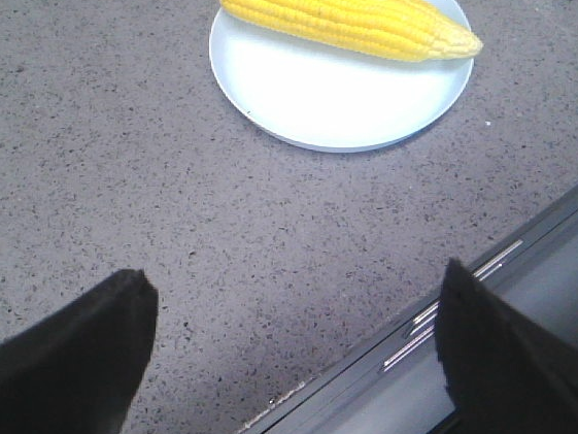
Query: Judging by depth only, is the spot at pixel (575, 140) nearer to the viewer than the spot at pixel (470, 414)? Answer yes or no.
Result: no
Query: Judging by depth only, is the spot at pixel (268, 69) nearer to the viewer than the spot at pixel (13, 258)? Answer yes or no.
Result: no
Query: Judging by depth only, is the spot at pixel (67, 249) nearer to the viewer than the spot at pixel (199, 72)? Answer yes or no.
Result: yes
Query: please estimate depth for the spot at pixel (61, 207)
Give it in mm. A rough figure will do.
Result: Relative to the camera, the spot at pixel (61, 207) sits at a depth of 319 mm.
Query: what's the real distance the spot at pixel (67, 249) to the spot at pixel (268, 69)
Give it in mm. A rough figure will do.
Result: The segment joining the spot at pixel (67, 249) and the spot at pixel (268, 69) has a length of 179 mm.
